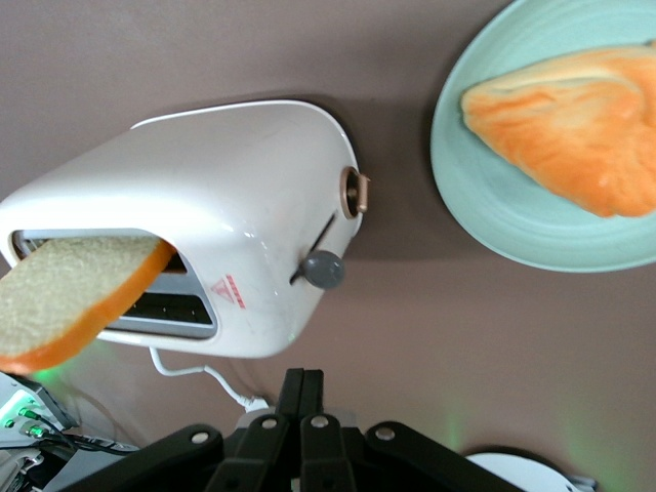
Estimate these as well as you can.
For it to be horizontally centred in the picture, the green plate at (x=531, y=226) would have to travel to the left.
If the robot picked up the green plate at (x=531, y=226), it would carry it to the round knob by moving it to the left in the frame.
